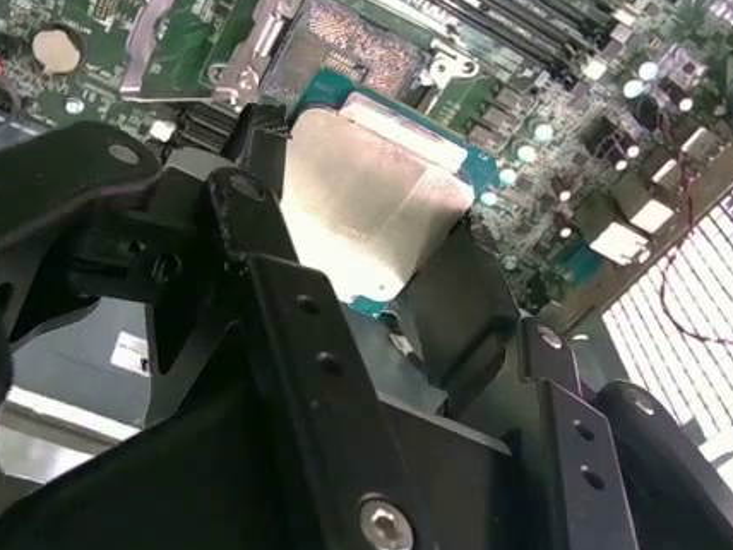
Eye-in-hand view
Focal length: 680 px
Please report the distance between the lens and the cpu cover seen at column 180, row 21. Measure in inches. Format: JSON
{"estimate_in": 10.9}
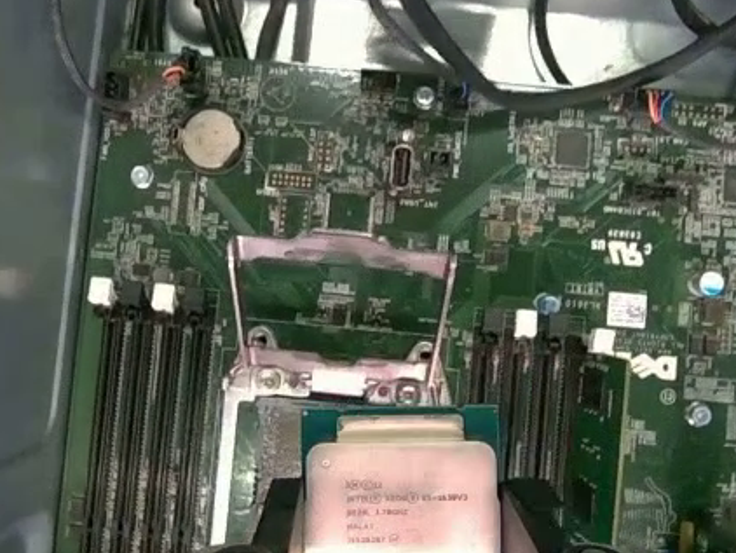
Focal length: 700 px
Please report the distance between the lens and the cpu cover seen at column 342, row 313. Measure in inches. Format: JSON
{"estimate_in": 9.3}
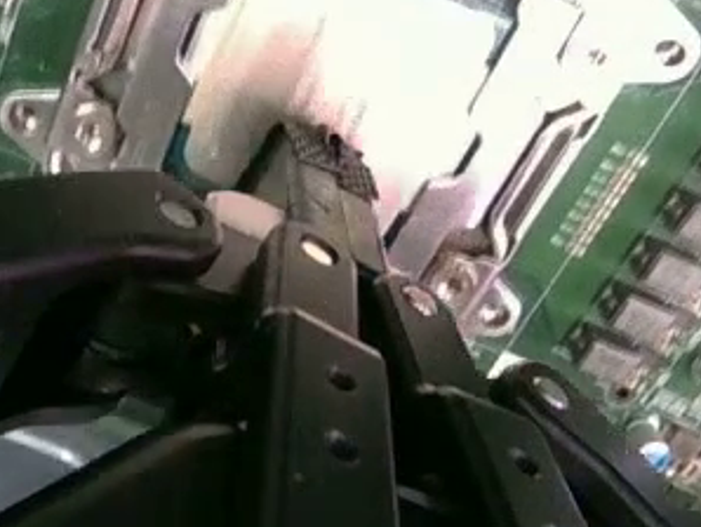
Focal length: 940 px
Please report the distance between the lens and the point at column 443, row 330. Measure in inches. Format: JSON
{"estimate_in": 4.8}
